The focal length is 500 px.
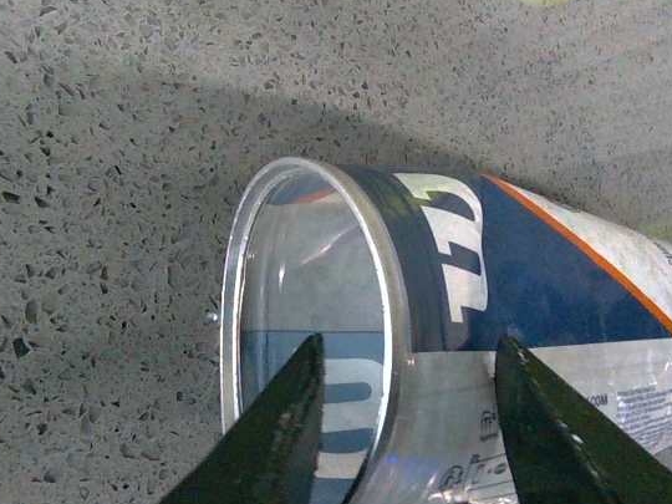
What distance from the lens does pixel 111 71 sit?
0.118 metres

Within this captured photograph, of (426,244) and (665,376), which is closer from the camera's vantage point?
(426,244)

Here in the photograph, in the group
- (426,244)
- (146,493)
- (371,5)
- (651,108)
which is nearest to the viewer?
(426,244)

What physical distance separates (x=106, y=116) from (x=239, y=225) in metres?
0.039

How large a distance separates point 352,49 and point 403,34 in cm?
2.6

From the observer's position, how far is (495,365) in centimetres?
9.5

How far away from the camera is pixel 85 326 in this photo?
0.367 feet

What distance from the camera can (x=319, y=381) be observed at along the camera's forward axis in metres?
0.087

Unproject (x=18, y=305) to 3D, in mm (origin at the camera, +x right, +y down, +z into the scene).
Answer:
(-66, 11, 106)

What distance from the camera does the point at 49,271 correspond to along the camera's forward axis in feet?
0.358

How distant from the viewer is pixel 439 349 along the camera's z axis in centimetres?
8.8

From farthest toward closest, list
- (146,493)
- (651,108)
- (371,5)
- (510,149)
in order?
(651,108) > (510,149) > (371,5) > (146,493)

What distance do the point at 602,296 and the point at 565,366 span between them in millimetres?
27

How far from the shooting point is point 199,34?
13.1 cm

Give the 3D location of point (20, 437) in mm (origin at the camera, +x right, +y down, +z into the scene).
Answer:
(-65, 38, 104)

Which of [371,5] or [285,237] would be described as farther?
[371,5]

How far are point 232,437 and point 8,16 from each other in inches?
3.96

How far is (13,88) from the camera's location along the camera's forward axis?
107 mm

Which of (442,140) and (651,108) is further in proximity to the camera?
(651,108)

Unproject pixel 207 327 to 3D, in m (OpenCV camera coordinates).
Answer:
(-0.032, 0.019, 0.127)

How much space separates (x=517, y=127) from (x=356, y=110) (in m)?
0.089

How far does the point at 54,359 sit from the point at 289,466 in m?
0.069

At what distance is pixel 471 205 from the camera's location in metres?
0.113
